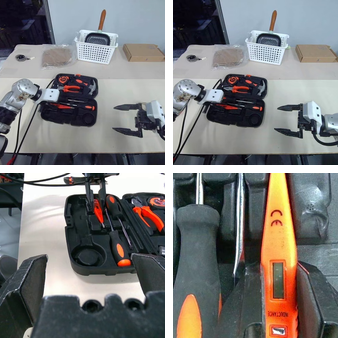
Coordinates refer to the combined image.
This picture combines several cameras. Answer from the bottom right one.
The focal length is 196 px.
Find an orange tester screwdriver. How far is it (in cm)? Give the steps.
Position in the image: (277, 261)
Edge pixels: (260, 265), (296, 265)
Size in pixels = 296 - 260 = 36 px
True size ≈ 1.6 cm
Distance = focal length · true size / size in pixels = 196 · 1.6 / 36 = 8.7 cm
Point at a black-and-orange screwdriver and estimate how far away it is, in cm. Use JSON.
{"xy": [196, 286], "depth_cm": 8.8}
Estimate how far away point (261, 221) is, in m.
0.098
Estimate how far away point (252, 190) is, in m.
0.099
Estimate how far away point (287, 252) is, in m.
0.085
